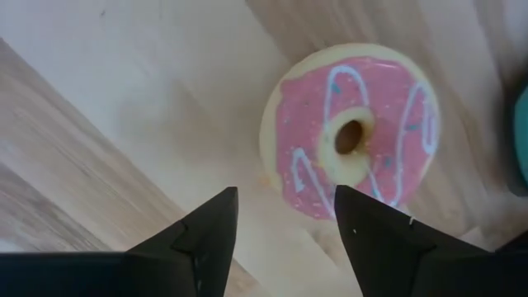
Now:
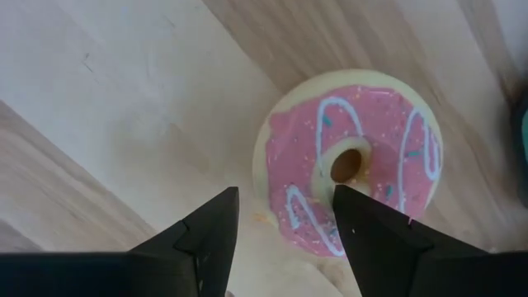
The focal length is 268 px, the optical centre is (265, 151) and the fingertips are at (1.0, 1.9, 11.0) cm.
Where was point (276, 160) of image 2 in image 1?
[285, 123]
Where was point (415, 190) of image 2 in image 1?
[412, 162]
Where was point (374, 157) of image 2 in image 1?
[376, 128]
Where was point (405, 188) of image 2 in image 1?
[403, 159]
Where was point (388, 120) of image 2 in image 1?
[393, 92]
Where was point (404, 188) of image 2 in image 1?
[402, 159]
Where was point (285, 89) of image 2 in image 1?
[294, 60]
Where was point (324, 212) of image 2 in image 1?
[327, 176]
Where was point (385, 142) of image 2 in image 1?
[388, 113]
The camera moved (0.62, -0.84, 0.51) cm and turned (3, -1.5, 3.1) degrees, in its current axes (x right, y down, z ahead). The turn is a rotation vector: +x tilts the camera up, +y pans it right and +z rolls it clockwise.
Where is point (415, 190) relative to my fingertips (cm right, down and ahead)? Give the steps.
Same point in image 1: (412, 162)
Lens distortion: small
Corrected for the turn = (412, 162) rotated by (-3, 1.5, -3.1) degrees = (422, 168)
Disparity in y = 168 - 190 = -22 px
Pixels from centre = 168 - 151 = 17 px
Depth = (focal length × move down - pixels from centre × move ahead) / disparity = (268 × (-0.84) - 17 × 0.51) / (-22) = (-225.12 - 8.67) / (-22) = -233.79 / (-22) = 10.6 cm
Right of the camera = (x - centre x) × depth / focal length = (415 - 265) × 10.6 / 268 = 5.9 cm
Down from the camera = (y - centre y) × depth / focal length = (190 - 151) × 10.6 / 268 = 1.5 cm
Offset = (right, down, depth) - fingertips = (5.9, 1.5, 10.6) - (1.0, 1.9, 11.0) = (4.9, -0.4, -0.4) cm
If I closed now, would that point be between the fingertips? maybe
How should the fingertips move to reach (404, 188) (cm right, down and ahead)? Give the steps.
Same point in image 1: (402, 159)
Lens distortion: small
Corrected for the turn = (402, 159) rotated by (-3, 1.5, -3.1) degrees = (412, 166)
Disparity in y = 166 - 188 = -22 px
Pixels from centre = 166 - 151 = 15 px
Depth = (focal length × move down - pixels from centre × move ahead) / disparity = (268 × (-0.84) - 15 × 0.51) / (-22) = (-225.12 - 7.65) / (-22) = -232.77 / (-22) = 10.6 cm
Right of the camera = (x - centre x) × depth / focal length = (404 - 265) × 10.6 / 268 = 5.5 cm
Down from the camera = (y - centre y) × depth / focal length = (188 - 151) × 10.6 / 268 = 1.5 cm
Offset = (right, down, depth) - fingertips = (5.5, 1.5, 10.6) - (1.0, 1.9, 11.0) = (4.5, -0.4, -0.4) cm
If I closed now, would that point be between the fingertips? maybe
